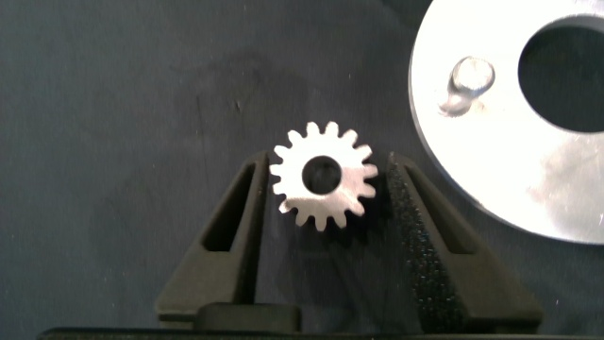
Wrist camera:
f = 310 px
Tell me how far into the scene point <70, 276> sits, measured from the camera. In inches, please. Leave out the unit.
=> 5.9
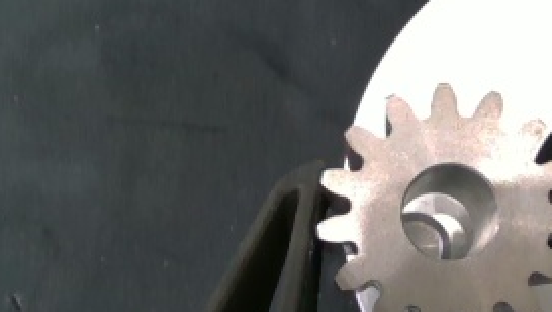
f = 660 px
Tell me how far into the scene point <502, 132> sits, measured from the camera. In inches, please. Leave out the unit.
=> 4.1
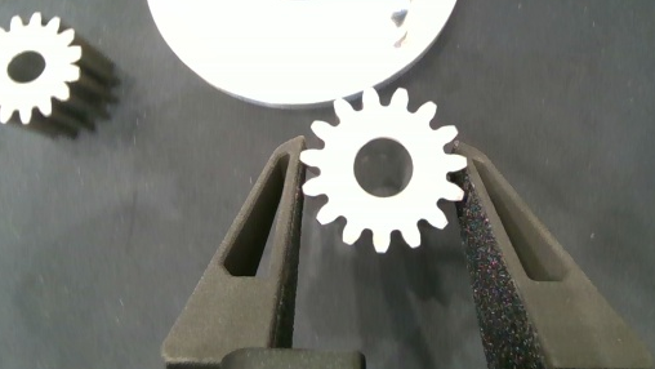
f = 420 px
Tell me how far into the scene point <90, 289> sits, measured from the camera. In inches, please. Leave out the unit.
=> 6.5
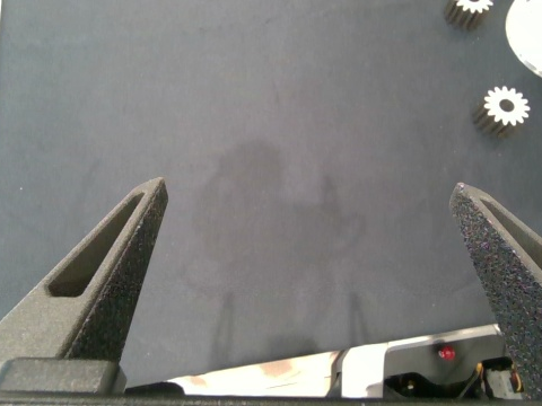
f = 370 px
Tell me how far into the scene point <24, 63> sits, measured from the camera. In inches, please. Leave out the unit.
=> 15.4
